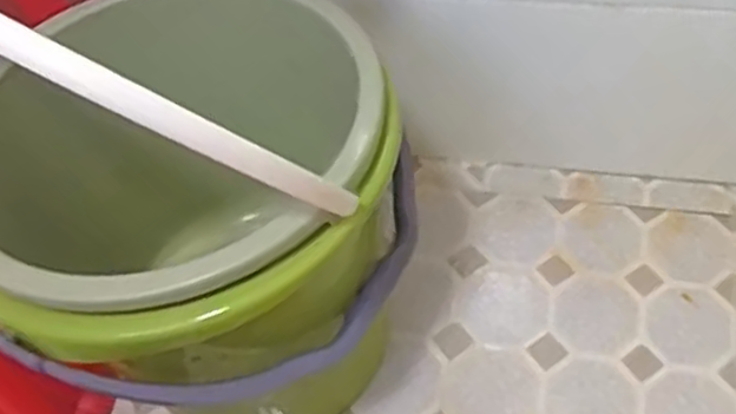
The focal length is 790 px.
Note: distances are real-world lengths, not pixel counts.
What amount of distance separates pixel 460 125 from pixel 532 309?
0.236 m

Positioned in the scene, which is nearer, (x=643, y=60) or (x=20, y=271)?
(x=20, y=271)

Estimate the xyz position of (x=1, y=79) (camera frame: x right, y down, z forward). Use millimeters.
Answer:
(-275, -100, 655)

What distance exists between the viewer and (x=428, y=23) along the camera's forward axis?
0.814 m

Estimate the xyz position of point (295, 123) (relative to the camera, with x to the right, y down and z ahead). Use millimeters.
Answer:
(-79, -97, 932)

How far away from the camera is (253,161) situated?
0.498 metres

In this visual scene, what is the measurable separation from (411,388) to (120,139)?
1.199ft

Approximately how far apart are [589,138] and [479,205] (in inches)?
6.06

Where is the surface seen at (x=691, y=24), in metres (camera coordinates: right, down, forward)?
(0.321, -0.181, 0.739)

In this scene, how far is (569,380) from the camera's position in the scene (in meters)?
0.793

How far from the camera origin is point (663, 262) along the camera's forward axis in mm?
851

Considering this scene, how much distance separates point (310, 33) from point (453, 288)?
313mm

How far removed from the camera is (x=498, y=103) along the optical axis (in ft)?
2.950

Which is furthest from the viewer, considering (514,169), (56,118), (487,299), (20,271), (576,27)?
(514,169)

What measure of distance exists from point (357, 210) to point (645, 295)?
423mm

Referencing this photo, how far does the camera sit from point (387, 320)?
856 mm

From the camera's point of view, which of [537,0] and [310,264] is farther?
[537,0]

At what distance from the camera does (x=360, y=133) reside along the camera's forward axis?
57.4 centimetres

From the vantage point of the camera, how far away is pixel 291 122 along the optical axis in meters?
0.929

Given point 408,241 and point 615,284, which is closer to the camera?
point 408,241

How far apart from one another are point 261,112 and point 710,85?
1.616 feet

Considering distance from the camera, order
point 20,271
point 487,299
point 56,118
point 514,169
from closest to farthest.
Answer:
point 20,271, point 56,118, point 487,299, point 514,169

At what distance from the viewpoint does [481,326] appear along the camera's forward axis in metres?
0.843
